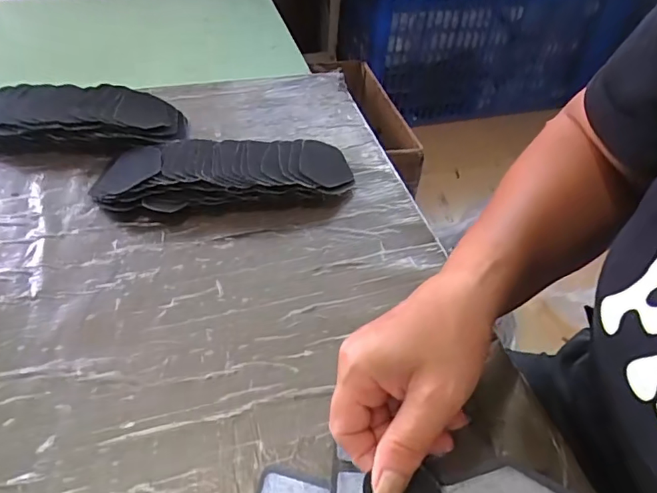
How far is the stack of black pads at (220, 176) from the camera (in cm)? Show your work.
Edges: (88, 192), (347, 164)
Actual size ≈ 23.8 cm
Size in the image = sqrt((347 - 88)^2 + (192 - 164)^2) = 261 px
Focal length ≈ 510 px
Distance from the camera = focal length * actual size / size in the image = 510 * 23.8 / 261 = 46.5 cm
